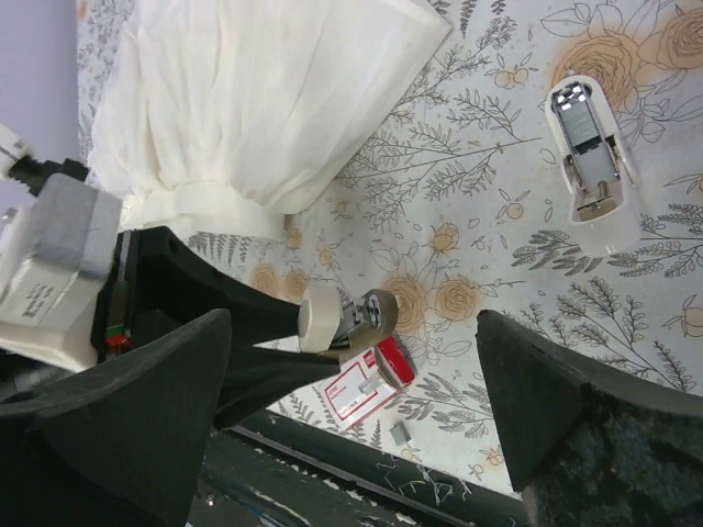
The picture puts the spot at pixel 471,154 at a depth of 0.26 m.
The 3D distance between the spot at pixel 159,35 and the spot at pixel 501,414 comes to 0.47 m.
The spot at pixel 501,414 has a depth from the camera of 0.13 m.
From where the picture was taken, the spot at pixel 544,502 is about 0.10 m away.
